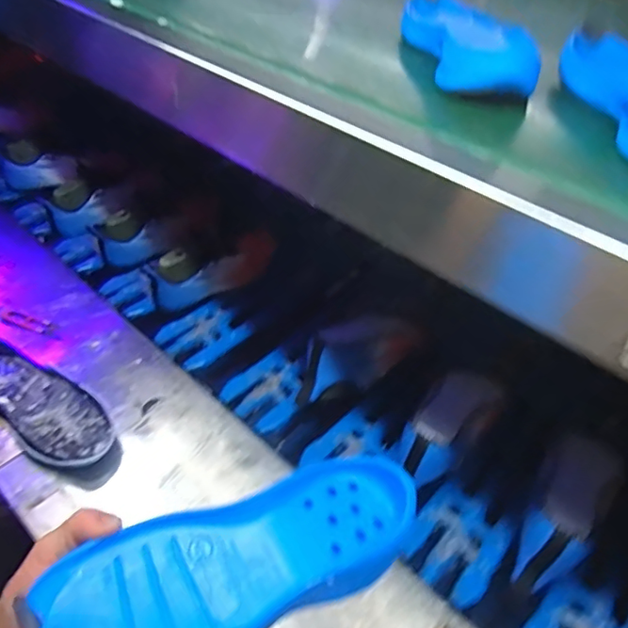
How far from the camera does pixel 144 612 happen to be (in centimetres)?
31.3

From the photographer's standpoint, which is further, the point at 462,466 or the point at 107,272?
the point at 107,272

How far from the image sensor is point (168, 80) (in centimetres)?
104.1

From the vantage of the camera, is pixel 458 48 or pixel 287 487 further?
pixel 458 48

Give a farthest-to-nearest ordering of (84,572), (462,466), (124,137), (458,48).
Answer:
(124,137)
(462,466)
(458,48)
(84,572)

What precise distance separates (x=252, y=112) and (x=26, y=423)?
73.2 cm

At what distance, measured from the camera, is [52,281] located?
0.817 m

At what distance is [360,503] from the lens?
389mm

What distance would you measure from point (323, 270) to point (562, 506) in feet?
1.514

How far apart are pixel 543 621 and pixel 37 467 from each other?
0.553 meters

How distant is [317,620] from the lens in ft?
1.723

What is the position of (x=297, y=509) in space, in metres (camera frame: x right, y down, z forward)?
(-0.012, 0.129, 0.373)

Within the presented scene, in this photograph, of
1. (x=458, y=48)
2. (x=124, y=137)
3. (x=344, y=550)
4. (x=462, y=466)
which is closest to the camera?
(x=344, y=550)

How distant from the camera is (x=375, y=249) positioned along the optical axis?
863 millimetres

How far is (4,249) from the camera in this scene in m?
0.865

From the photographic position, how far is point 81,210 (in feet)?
3.101

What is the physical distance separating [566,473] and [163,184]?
30.38 inches

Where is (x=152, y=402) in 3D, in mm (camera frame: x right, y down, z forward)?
(-201, 108, 679)

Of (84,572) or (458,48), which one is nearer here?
(84,572)

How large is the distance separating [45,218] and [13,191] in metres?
0.145

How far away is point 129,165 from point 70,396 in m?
0.492

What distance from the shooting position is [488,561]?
624 millimetres

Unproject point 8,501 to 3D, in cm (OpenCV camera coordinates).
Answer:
(-32.4, 19.6, 57.5)
